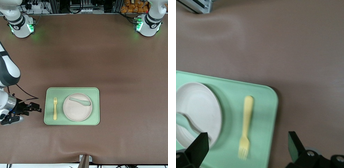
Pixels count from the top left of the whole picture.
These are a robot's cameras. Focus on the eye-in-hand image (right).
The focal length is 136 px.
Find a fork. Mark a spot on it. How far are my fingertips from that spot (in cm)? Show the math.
Where the fingertips would meet: at (248, 133), depth ≈ 16.4 cm
Fork: at (246, 122), depth ≈ 34.7 cm
Forward = object depth - fingertip depth = 34.7 - 16.4 = 18.3 cm
Right of the fingertips ≈ -1.7 cm
Down from the fingertips ≈ 3.8 cm
Distance = sqrt(forward^2 + right^2 + down^2) = sqrt(18.3^2 + (-1.7)^2 + 3.8^2) = 18.8 cm
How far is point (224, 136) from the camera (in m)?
0.37
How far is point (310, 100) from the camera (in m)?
0.29
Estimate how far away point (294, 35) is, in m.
0.31
